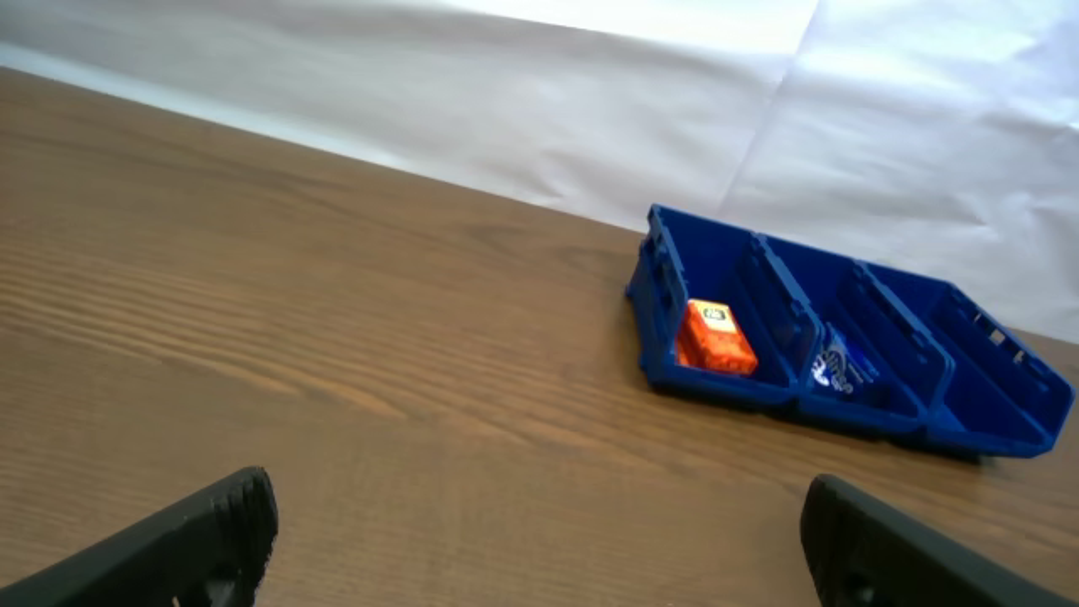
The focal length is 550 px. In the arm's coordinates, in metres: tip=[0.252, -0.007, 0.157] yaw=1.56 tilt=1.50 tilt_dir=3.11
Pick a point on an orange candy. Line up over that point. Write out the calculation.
Orange candy: pixel (713, 344)
Where the gripper would land: below the image
Error right in the image ≈ 0.146 m
Error up in the image ≈ 0.258 m
Image right, in the arm's axes = (cos(yaw), sin(yaw)) = (cos(1.56), sin(1.56)) = (0.011, 1.000)
Image up, in the arm's axes = (-sin(yaw), cos(yaw)) = (-1.000, 0.011)
Move = error right × image right + error up × image up = 0.146 × (0.011, 1.000) + 0.258 × (-1.000, 0.011) = (-0.256, 0.149) m
New position = tip + move = (0.252, -0.007) + (-0.256, 0.149) = (-0.004, 0.142) m
Length of the move = √((-0.256)² + 0.149²) = 0.296 m
Lined up already (within 0.02 m)? 0.296 ≥ 0.02, so no
